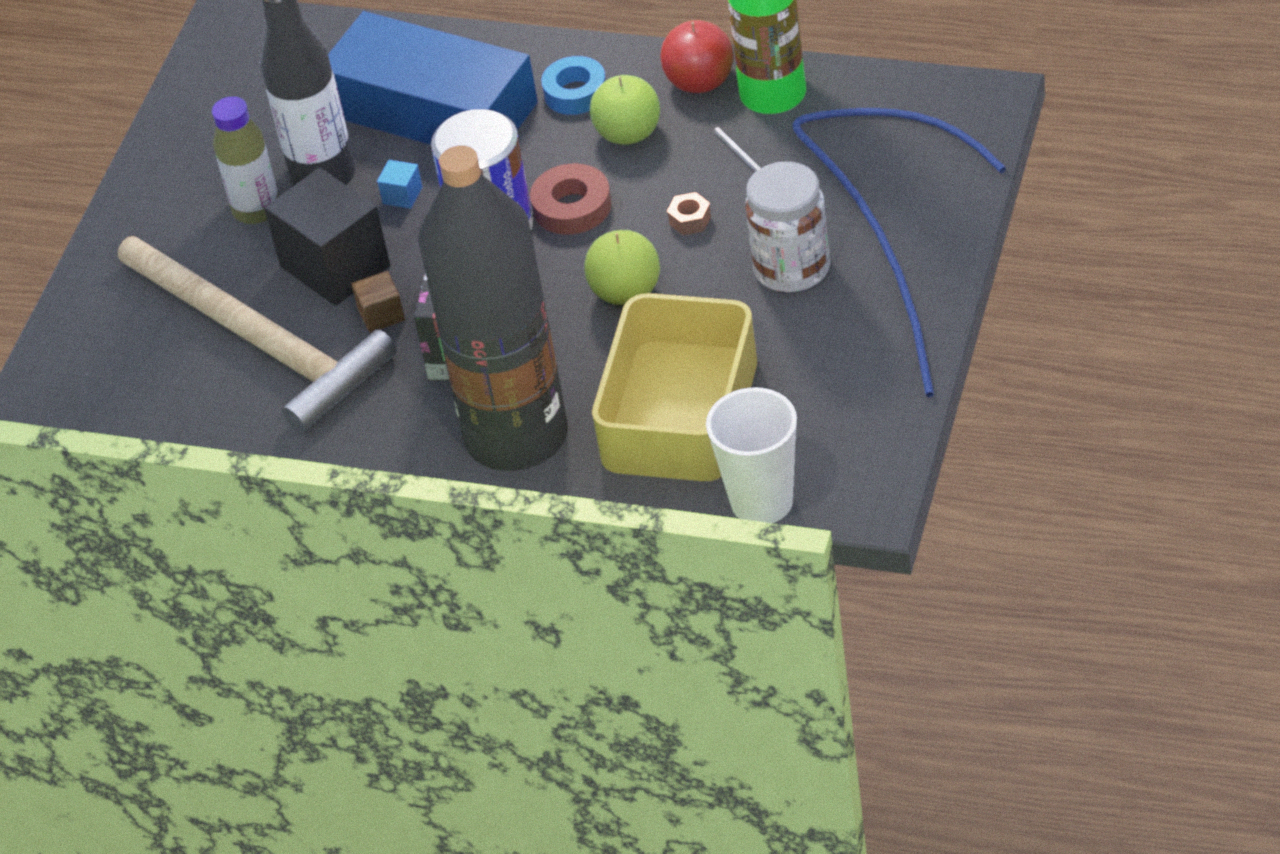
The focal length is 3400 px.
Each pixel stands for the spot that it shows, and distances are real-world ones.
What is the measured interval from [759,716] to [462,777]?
28.6 centimetres

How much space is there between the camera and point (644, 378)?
284.1 centimetres

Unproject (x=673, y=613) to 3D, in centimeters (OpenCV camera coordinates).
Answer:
(2.4, 13.2, 241.4)

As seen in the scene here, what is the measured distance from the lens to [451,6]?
4497 millimetres

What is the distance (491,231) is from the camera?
261.5 centimetres

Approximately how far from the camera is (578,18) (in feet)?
14.603

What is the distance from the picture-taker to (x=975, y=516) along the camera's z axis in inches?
149.66

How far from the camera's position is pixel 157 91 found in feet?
10.377

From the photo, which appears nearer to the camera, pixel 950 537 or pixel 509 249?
pixel 509 249

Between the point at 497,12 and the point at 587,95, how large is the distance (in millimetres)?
1443

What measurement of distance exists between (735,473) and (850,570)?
3.663 ft

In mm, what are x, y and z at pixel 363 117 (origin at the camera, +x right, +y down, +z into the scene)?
(-251, -281, 3087)

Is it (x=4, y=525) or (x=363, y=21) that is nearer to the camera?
(x=4, y=525)

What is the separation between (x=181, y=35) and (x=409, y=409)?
561mm

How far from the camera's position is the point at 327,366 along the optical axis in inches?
112.64

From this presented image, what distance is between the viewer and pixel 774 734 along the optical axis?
2491 mm

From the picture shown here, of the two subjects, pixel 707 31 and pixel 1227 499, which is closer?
pixel 707 31
